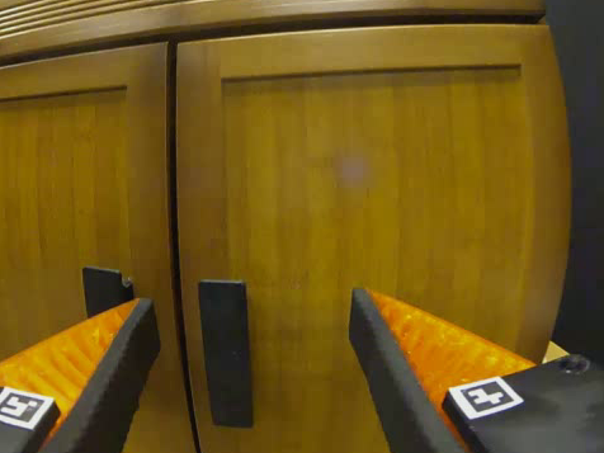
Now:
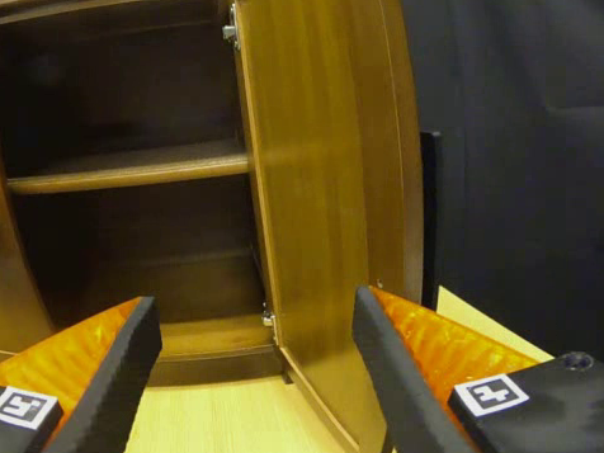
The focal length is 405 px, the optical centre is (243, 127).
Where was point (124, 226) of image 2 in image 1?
hidden
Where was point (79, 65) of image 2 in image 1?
hidden
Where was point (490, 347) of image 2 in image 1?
on the gripper
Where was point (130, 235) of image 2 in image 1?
hidden
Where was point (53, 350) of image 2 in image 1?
on the gripper
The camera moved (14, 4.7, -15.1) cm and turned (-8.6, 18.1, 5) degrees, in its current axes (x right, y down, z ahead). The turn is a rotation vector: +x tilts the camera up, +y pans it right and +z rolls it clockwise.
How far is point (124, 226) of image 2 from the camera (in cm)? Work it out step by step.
In image 1: hidden, so can't triangulate
Depth ≈ 79.0 cm
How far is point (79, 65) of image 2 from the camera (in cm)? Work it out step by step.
In image 1: hidden, so can't triangulate
Depth ≈ 74.5 cm
